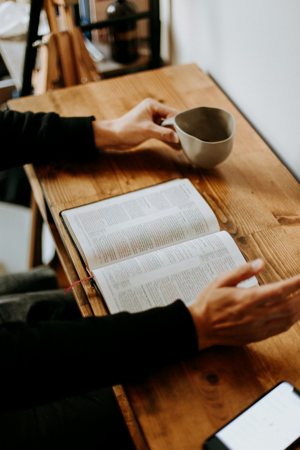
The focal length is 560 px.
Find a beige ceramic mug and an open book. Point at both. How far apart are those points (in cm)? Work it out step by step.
Beige ceramic mug: at (203, 134), depth ≈ 89.7 cm
Open book: at (152, 246), depth ≈ 76.9 cm
Gap in the image plane ≈ 19.4 cm
Depth gap = 89.7 − 76.9 = 12.8 cm
Distance = √(gap in the image plane² + depth gap²) = √(19.4² + 12.8²) = 23.2 cm
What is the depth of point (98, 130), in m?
0.918
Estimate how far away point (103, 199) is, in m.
0.848
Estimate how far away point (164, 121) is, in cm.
90.5
